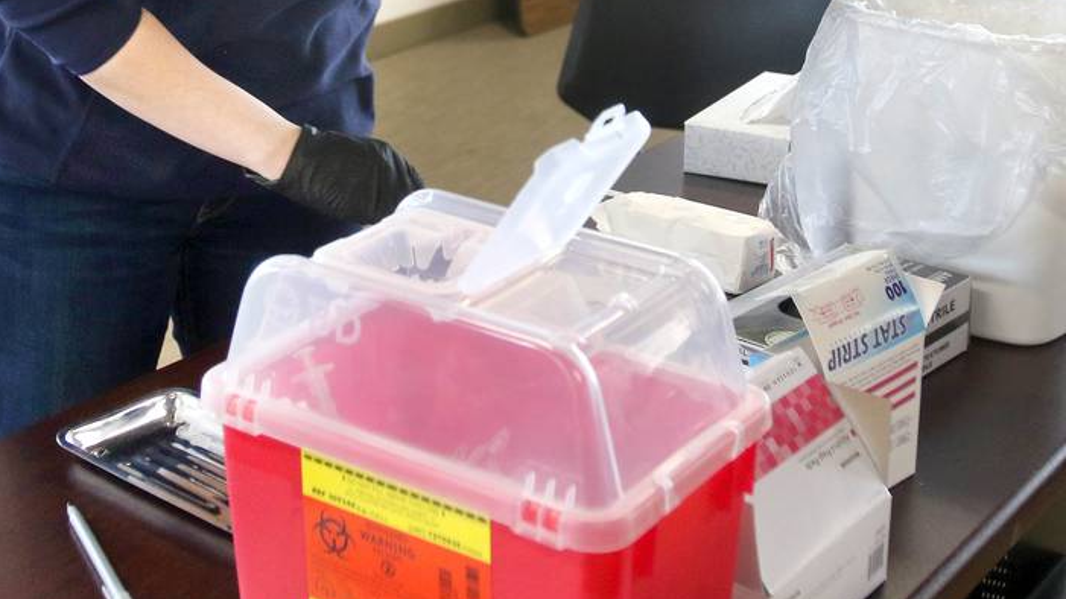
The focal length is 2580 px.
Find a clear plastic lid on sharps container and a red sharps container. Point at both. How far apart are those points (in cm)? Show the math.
Clear plastic lid on sharps container: at (502, 377), depth ≈ 135.0 cm
Red sharps container: at (491, 482), depth ≈ 132.3 cm
Gap in the image plane ≈ 5.1 cm
Depth gap = 135.0 - 132.3 = 2.7 cm
Distance = √(gap in the image plane² + depth gap²) = √(5.1² + 2.7²) = 5.8 cm
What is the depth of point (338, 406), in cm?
139.6
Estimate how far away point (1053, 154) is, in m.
1.788
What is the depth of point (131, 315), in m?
1.941
